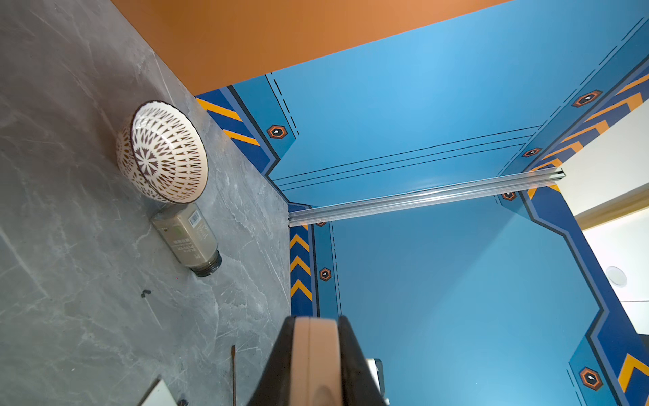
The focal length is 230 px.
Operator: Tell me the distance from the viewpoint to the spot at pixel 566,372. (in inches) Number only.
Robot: 23.8
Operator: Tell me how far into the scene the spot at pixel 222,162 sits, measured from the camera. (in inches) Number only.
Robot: 18.6
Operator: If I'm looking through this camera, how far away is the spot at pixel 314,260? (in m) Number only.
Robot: 0.871
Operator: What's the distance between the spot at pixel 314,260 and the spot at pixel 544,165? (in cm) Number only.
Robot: 83.9
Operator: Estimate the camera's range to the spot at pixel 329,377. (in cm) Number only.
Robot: 6.2
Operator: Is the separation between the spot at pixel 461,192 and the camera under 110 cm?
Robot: yes
